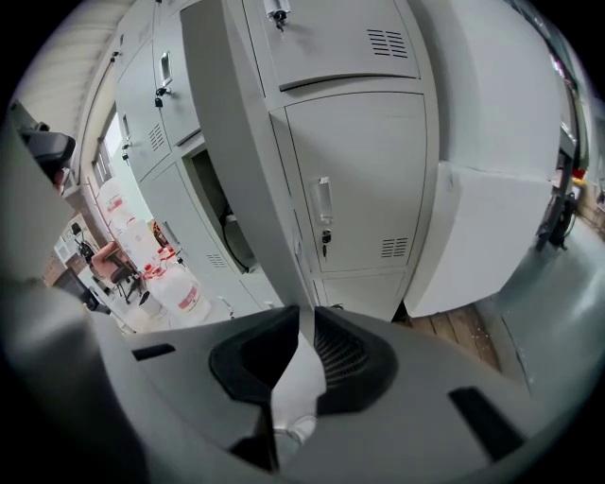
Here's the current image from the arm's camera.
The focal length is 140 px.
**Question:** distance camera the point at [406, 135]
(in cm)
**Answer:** 20.0

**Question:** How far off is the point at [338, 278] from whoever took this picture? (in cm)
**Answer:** 44.2

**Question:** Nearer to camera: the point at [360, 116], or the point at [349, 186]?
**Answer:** point at [360, 116]

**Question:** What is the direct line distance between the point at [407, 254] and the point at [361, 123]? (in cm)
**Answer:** 35.2

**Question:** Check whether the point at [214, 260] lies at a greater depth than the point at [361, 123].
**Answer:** yes

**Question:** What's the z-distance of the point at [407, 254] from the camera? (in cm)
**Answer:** 35.7

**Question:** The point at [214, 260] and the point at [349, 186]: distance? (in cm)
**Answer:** 51.3

